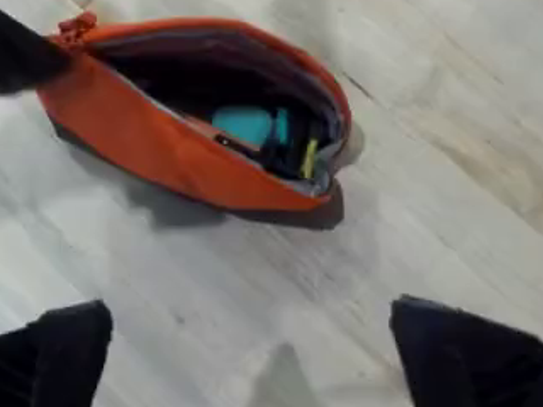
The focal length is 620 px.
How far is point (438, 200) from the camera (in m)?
0.423
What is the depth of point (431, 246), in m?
0.421
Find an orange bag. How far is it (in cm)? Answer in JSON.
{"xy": [168, 68], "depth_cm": 42.4}
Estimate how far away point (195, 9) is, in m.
0.472
